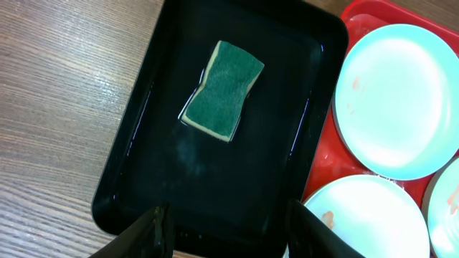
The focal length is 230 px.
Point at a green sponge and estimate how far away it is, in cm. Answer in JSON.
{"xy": [222, 89], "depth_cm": 22.9}
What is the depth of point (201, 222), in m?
0.253
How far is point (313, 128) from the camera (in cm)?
25.0
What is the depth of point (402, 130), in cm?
29.4
